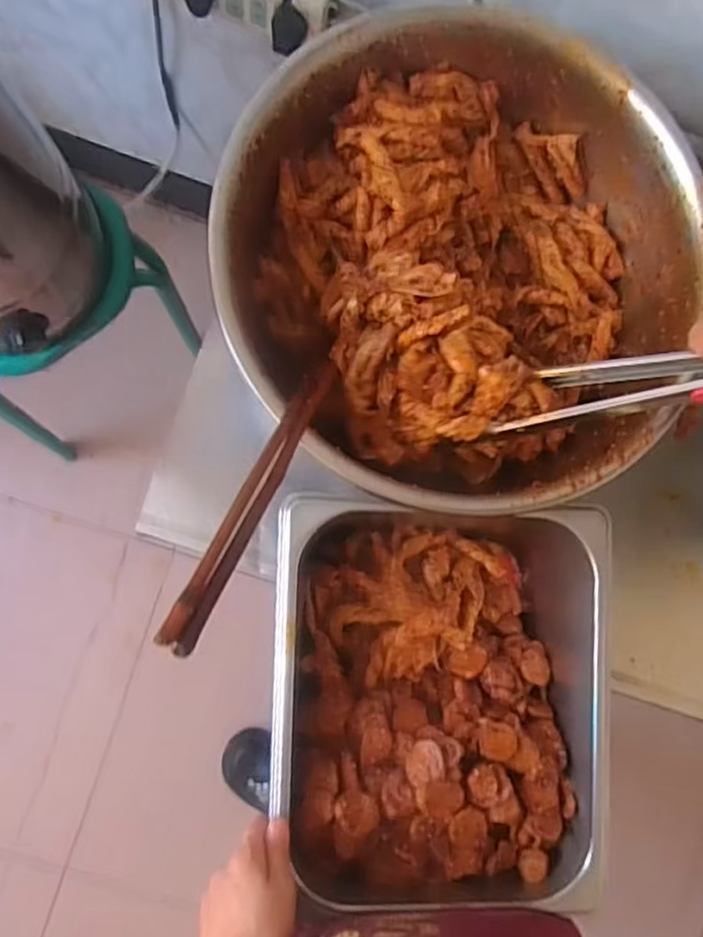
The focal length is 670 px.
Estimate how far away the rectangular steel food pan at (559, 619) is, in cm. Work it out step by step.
Endpoints: (365, 494), (365, 909)
Physical size ≈ 35.6 cm
Size in the image = 909 - 494 = 415 px
Depth = focal length · physical size / size in the image = 670 · 35.6 / 415 = 57.5 cm
